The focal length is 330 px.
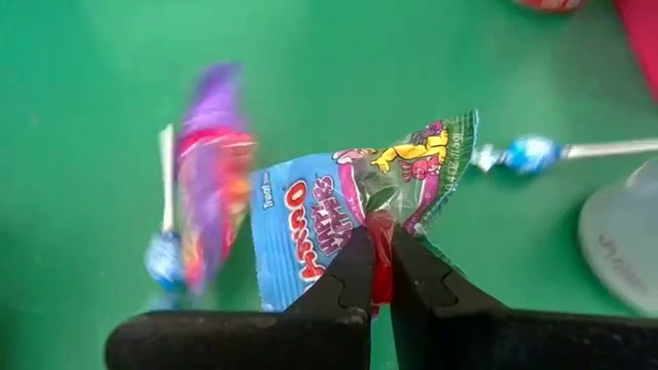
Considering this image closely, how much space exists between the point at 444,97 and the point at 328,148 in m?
0.077

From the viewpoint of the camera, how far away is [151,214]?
0.534 feet

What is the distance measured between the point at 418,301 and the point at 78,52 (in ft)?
0.806

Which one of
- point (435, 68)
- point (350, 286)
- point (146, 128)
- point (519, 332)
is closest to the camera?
point (519, 332)

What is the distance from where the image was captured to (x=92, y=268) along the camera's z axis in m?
0.152

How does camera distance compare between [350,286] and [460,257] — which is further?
[460,257]

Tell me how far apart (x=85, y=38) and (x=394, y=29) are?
0.197 meters

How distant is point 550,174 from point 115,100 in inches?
9.67

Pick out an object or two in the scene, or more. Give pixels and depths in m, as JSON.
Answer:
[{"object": "purple-wrapped lollipop", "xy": [211, 169], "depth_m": 0.141}, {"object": "blue candy packet", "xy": [307, 226], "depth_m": 0.112}, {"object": "blue lollipop", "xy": [526, 154], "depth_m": 0.168}]

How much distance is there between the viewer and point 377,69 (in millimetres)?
203

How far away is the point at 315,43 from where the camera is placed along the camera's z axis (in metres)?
0.210

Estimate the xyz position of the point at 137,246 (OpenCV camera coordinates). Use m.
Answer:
(-0.092, 0.027, 0.156)

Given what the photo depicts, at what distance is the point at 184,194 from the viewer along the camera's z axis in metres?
0.142

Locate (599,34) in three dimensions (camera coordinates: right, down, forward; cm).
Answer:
(17.9, -10.3, 22.0)

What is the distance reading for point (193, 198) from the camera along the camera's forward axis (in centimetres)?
13.9

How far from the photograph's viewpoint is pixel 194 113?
0.156 m

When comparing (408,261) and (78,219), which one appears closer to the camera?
(408,261)

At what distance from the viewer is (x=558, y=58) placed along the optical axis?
0.211m
